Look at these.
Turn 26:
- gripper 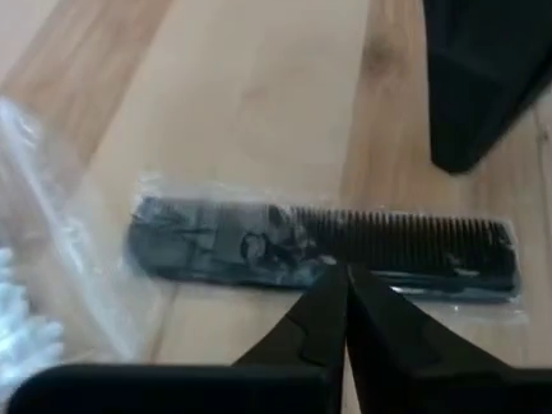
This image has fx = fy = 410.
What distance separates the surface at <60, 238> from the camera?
About 132 mm.
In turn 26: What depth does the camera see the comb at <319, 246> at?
About 134 mm.
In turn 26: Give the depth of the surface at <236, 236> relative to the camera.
About 136 mm.
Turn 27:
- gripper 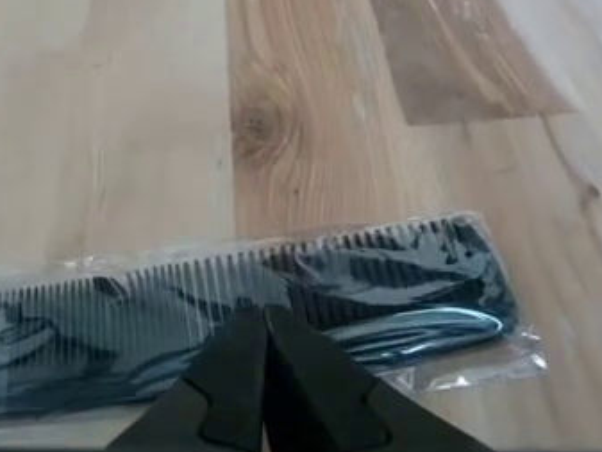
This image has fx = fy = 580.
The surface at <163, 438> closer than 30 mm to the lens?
No.
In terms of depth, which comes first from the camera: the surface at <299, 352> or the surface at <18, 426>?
The surface at <299, 352>.
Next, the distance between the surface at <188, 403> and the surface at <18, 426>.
About 77 mm.
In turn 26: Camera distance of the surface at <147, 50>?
About 175 mm.
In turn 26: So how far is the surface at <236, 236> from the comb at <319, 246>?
About 27 mm.
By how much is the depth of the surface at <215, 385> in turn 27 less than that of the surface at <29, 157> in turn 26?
74 mm.
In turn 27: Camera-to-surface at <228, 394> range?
About 70 mm.
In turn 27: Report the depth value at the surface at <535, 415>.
About 137 mm.
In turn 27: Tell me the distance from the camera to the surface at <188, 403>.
About 67 mm.
